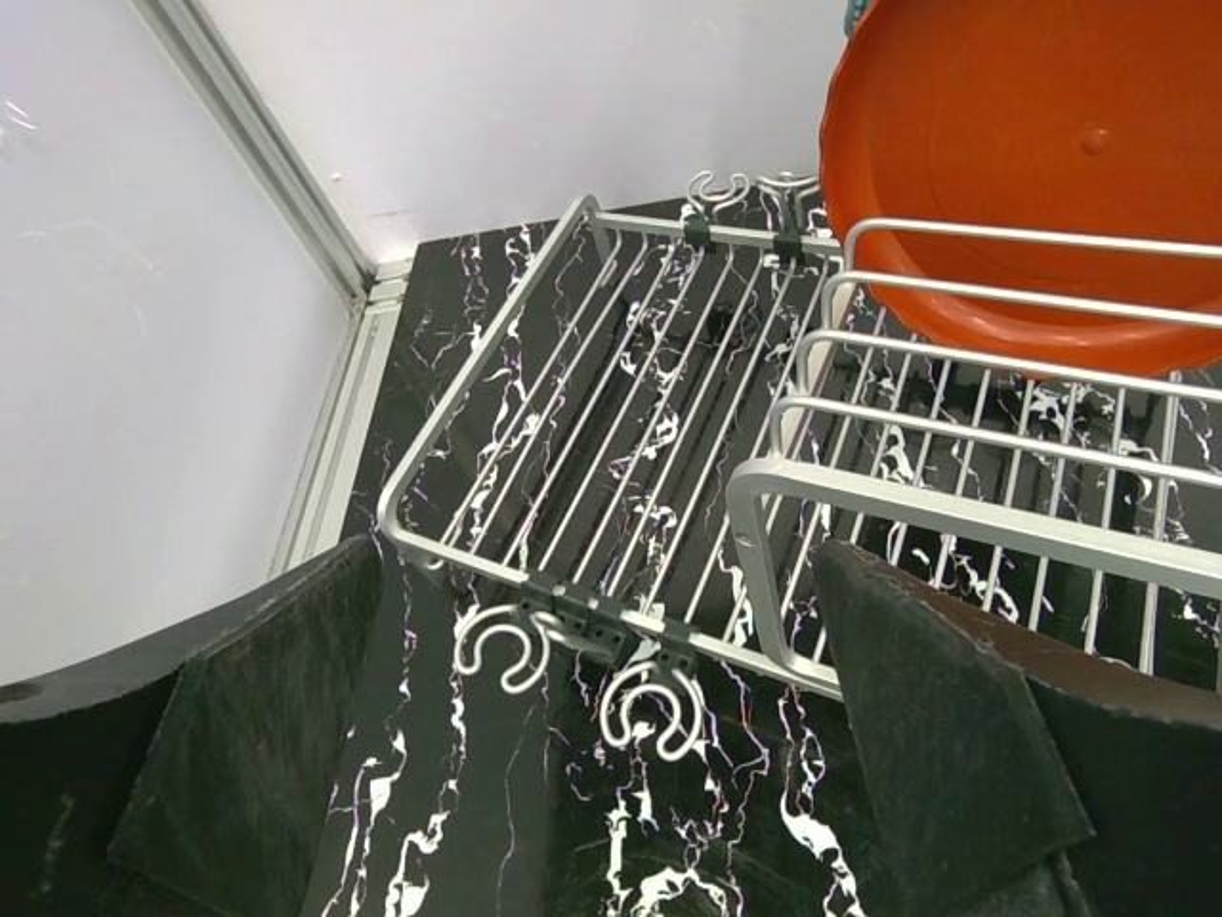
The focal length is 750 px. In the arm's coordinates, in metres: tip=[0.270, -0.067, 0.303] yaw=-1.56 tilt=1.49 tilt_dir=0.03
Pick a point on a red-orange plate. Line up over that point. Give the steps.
Red-orange plate: at (1066, 115)
Spot straight below the gripper: (735, 828)
Offset right in the picture ≈ 0.147 m
Offset up in the picture ≈ 0.166 m
Picture right, in the arm's axes = (cos(yaw), sin(yaw)) = (cos(-1.56), sin(-1.56)) = (0.011, -1.000)
Picture up, in the arm's axes = (-sin(yaw), cos(yaw)) = (1.000, 0.011)
Move = offset right × picture right + offset up × picture up = 0.147 × (0.011, -1.000) + 0.166 × (1.000, 0.011) = (0.168, -0.145) m
New position = tip + move = (0.270, -0.067) + (0.168, -0.145) = (0.438, -0.212) m
Distance to move = √(0.168² + (-0.145)²) = 0.222 m
Lined up before moving (within 0.02 m)? 0.222 ≥ 0.02, so no
